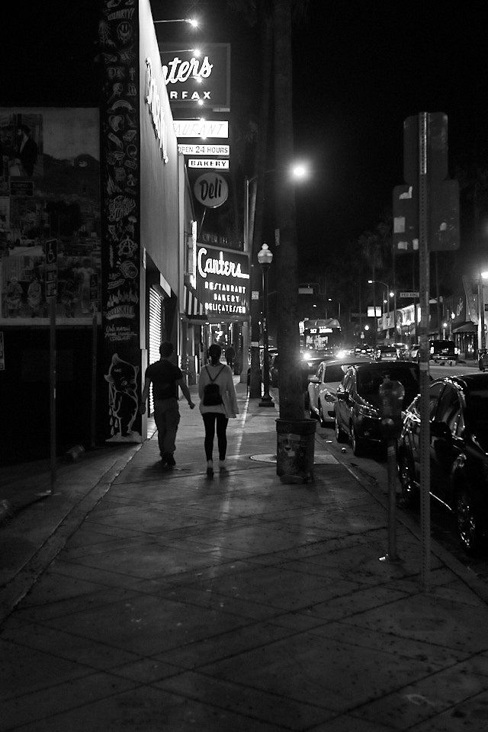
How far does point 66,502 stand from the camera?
356 inches

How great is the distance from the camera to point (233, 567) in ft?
21.0

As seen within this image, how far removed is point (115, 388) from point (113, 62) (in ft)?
19.2

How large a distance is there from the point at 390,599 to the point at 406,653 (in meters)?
0.98

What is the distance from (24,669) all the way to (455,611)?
2.81 meters

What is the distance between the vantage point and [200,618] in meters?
5.22

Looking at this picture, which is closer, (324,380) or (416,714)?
(416,714)

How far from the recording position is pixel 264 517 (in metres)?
8.33

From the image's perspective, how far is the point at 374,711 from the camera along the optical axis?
389 cm

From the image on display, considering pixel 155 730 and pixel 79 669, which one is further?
pixel 79 669

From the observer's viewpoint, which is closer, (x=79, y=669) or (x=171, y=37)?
(x=79, y=669)

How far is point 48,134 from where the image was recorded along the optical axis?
14.4 meters

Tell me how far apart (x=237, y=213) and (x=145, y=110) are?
2854 cm

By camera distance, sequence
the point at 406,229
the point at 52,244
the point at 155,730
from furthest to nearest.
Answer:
the point at 52,244
the point at 406,229
the point at 155,730

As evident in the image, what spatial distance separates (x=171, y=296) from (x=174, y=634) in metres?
20.3

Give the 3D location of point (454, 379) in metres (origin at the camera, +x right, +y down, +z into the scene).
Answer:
(2.26, 0.14, 8.60)

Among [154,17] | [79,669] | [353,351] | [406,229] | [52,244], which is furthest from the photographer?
[353,351]

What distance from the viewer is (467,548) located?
7.06m

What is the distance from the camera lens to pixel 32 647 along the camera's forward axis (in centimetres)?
475

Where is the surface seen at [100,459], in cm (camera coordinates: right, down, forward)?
(-227, 148, 1262)

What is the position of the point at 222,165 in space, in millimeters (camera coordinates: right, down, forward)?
(-698, -6456, 25656)

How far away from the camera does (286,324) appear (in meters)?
12.3

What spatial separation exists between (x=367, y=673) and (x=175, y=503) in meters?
4.96
